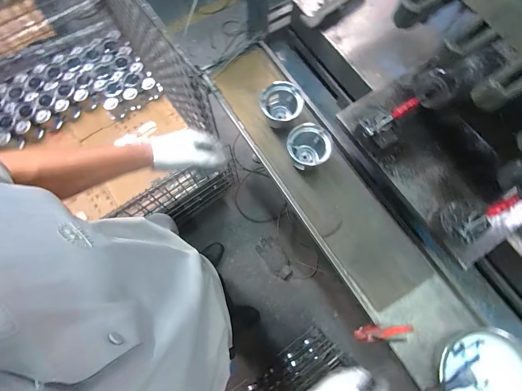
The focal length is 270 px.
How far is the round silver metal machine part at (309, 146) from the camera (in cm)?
59.6
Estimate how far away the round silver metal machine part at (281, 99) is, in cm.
62.0
